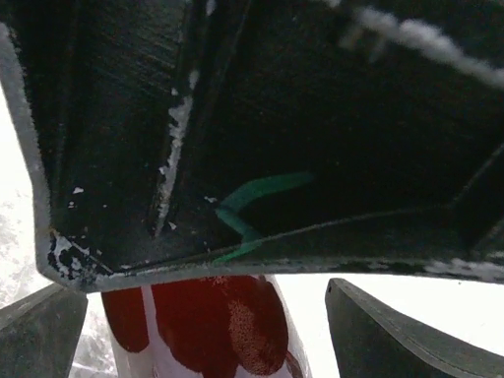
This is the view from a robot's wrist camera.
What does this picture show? It shows a close-up of a scuffed black object with a green mark, above a pale object with dark red patches that sits between your gripper's fingers.
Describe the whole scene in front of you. A worn black object with raised ridges, scuffed edges and a green mark fills the upper part of the view. Below it is a pale object with dark red patches, with dark gripper fingers at the lower left and right. The background is whitish, with some grey mottling on the left.
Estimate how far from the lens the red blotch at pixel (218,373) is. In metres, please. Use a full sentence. From the look of it, the red blotch at pixel (218,373) is 0.104 m from the camera.
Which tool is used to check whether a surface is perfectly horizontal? A spirit level
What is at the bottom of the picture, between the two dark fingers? A pale object with dark red patches
